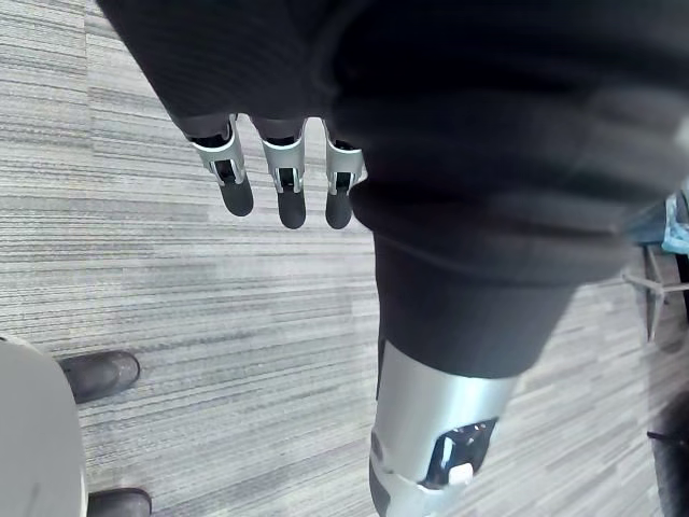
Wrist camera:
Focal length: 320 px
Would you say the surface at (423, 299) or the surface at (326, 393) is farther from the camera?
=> The surface at (326, 393)
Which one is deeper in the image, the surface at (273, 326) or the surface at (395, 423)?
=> The surface at (273, 326)
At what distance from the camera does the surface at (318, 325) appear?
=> 64.2 cm
